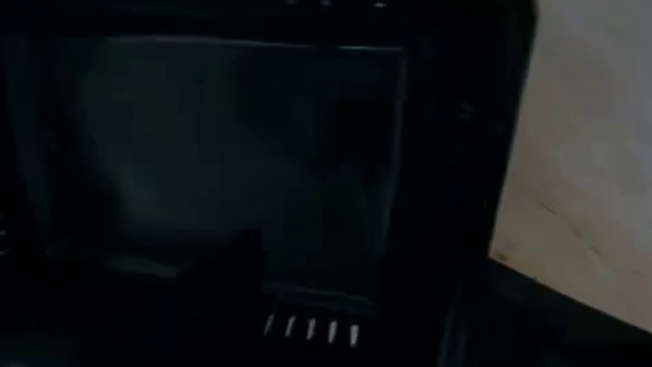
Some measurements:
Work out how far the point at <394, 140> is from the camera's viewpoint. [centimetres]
15.4cm from the camera.
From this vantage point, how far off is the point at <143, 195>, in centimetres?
The depth is 18.9cm.
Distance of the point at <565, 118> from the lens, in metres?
About 0.144m.
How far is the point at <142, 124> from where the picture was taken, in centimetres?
The point at <142, 124> sits about 17.4cm away.
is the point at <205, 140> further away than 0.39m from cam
no
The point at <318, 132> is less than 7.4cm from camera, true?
no
